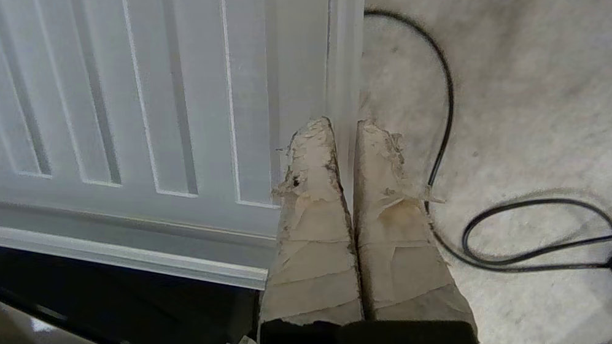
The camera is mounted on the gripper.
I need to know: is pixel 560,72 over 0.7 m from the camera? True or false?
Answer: false
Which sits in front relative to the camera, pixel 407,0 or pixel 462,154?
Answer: pixel 407,0
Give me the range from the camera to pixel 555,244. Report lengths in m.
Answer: 0.511
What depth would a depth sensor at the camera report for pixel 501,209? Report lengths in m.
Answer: 0.486
